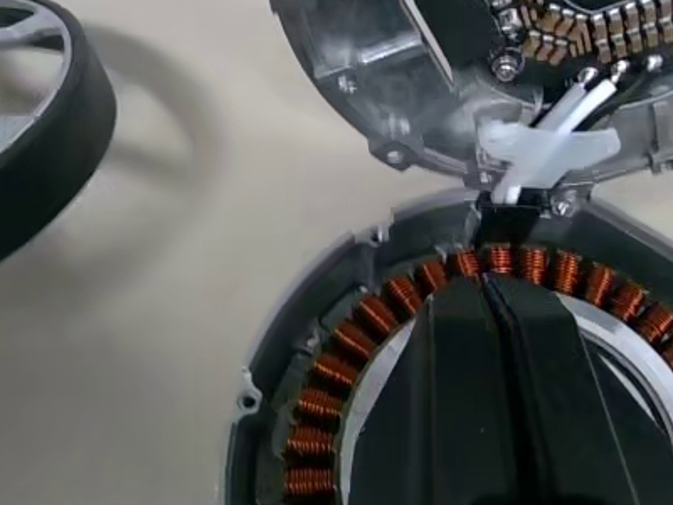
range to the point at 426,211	11.4 cm
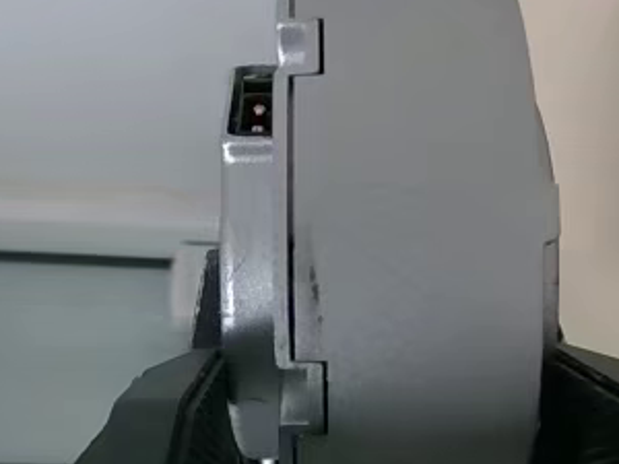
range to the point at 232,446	9.6 cm
